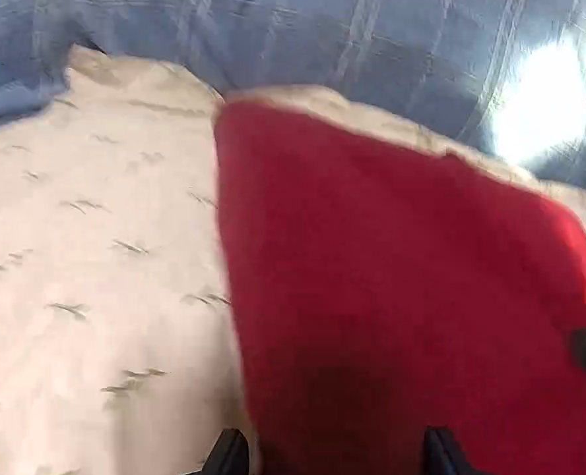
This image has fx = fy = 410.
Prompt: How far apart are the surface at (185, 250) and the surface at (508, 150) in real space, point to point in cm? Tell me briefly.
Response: 38.7 cm or so.

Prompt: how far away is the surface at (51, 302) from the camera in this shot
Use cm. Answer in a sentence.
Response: It's roughly 15.8 cm from the lens.

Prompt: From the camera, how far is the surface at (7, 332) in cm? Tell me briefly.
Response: Looks like 14.2 cm.

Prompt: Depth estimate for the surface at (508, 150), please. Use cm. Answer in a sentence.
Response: That's 41.8 cm.

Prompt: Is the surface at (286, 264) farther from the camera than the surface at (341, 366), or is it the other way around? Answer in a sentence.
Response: The surface at (286, 264) lies farther out.

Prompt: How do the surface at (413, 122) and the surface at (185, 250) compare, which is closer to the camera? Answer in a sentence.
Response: The surface at (185, 250) is closer.

